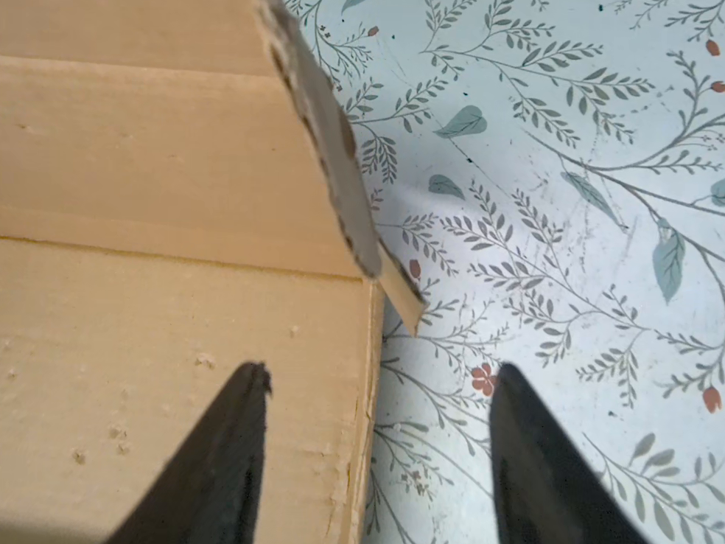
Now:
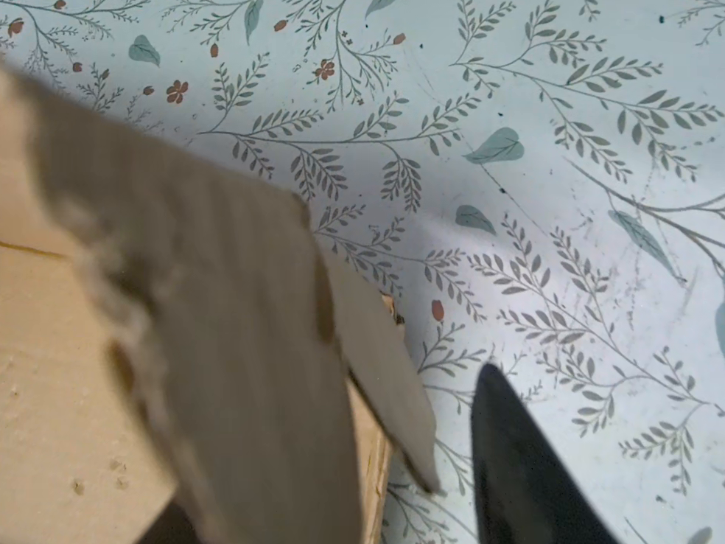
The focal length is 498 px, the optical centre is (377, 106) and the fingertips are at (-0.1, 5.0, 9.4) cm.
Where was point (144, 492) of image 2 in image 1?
[145, 455]
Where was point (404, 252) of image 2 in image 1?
[383, 219]
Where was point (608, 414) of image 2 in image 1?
[566, 346]
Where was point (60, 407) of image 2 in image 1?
[59, 384]
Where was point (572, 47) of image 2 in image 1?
[526, 34]
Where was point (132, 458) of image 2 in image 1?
[133, 424]
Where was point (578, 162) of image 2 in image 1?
[534, 132]
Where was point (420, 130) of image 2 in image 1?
[394, 111]
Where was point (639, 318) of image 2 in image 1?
[589, 262]
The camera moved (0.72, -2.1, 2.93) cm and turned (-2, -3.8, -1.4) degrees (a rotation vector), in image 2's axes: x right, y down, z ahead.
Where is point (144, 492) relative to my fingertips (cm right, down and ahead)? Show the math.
Match in image 1: (145, 455)
Lens distortion: small
Corrected for the turn = (145, 455) rotated by (2, 3.8, 1.4) degrees = (181, 415)
Parallax in y = 415 − 492 = -77 px
Pixels from centre = 415 − 106 = 309 px
Depth = (focal length × move down − pixels from centre × move ahead) ÷ parallax = (498 × (-2.1) − 309 × 2.93) ÷ (-77) = (-1045.8 − 905.37) ÷ (-77) = -1951.17 ÷ (-77) = 25.3 cm
Right of the camera ≈ -11.8 cm
Down from the camera ≈ 18.4 cm
Offset = (right, down, depth) − fingertips = (-11.8, 18.4, 25.3) − (-0.1, 5.0, 9.4) = (-11.7, 13.4, 15.9) cm
Would the fingertips close on that exact spot? no
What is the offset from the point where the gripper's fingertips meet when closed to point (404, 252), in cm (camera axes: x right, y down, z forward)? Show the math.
Match in image 1: (383, 219)
Lens distortion: small
Corrected for the turn = (383, 219) rotated by (2, 3.8, 1.4) degrees = (413, 202)
Parallax in y = 202 − 252 = -50 px
Pixels from centre = 202 − 106 = 96 px
Depth = (focal length × move down − pixels from centre × move ahead) ÷ parallax = (498 × (-2.1) − 96 × 2.93) ÷ (-50) = (-1045.8 − 281.28) ÷ (-50) = -1327.08 ÷ (-50) = 26.5 cm
Right of the camera ≈ 1.4 cm
Down from the camera ≈ 7.3 cm
Offset = (right, down, depth) − fingertips = (1.4, 7.3, 26.5) − (-0.1, 5.0, 9.4) = (1.5, 2.3, 17.1) cm
Would the fingertips close on that exact spot? no
